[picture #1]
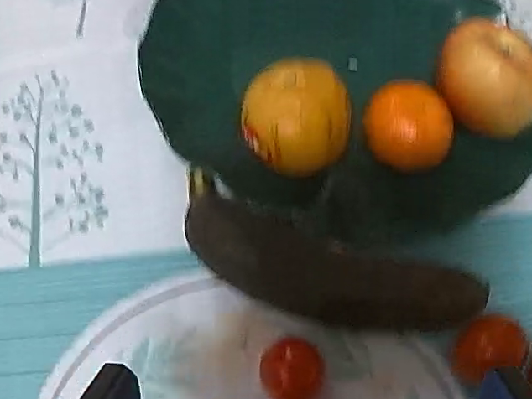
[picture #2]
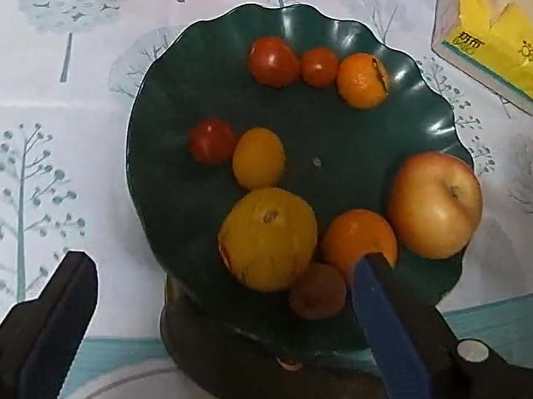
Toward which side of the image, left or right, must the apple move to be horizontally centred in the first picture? Left
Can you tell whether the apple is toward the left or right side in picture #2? Right
